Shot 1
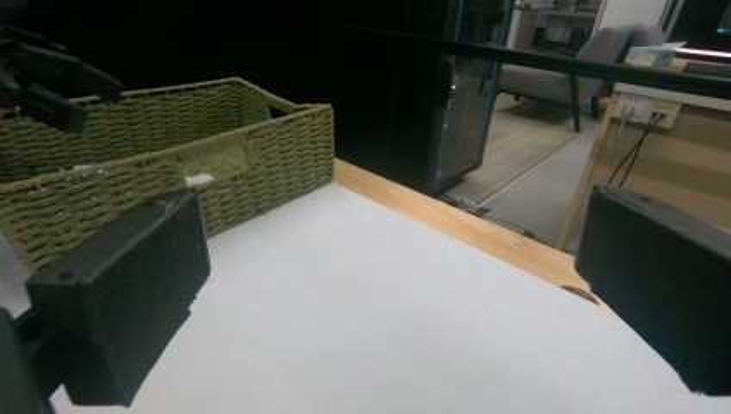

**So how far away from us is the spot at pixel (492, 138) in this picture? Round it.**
About 2.7 m.

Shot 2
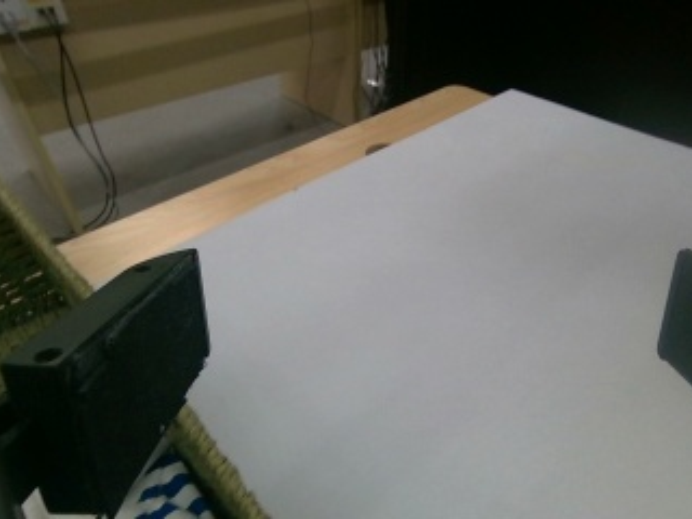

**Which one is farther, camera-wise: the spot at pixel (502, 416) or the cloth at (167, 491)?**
The spot at pixel (502, 416).

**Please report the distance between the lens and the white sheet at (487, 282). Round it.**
About 0.4 m.

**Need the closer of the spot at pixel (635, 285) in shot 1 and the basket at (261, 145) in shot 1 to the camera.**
The spot at pixel (635, 285) in shot 1.

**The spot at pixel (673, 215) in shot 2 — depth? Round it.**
About 0.4 m.

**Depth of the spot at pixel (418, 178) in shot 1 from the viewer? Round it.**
About 1.6 m.

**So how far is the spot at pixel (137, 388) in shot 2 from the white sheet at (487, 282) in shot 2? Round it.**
About 0.3 m.

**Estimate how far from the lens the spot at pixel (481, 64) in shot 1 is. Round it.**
About 1.7 m.

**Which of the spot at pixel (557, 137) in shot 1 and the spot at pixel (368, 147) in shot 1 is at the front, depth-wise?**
The spot at pixel (368, 147) in shot 1.

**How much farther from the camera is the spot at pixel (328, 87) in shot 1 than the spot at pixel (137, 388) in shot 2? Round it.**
1.3 m.

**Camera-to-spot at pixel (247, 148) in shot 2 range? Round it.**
About 1.8 m.

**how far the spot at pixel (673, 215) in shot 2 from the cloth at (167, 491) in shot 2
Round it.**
About 0.5 m.

